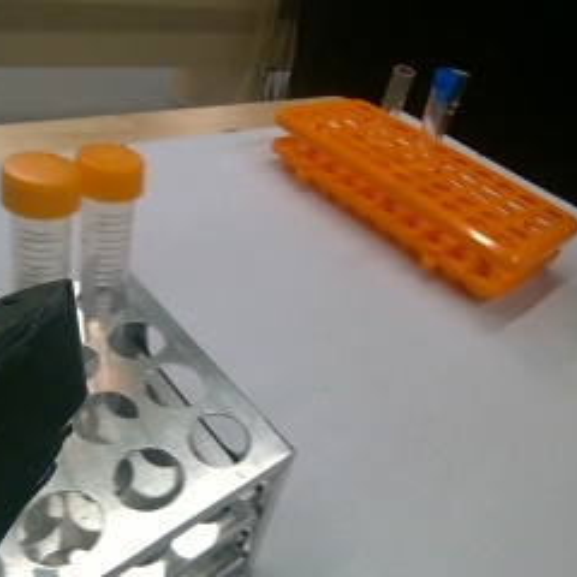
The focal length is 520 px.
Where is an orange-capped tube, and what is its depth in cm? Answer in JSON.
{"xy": [111, 164], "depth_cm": 15.5}
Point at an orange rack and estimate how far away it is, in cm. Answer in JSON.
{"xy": [484, 232], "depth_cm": 35.8}
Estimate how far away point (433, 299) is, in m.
0.368
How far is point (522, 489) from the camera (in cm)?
25.7
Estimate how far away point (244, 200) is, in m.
0.416
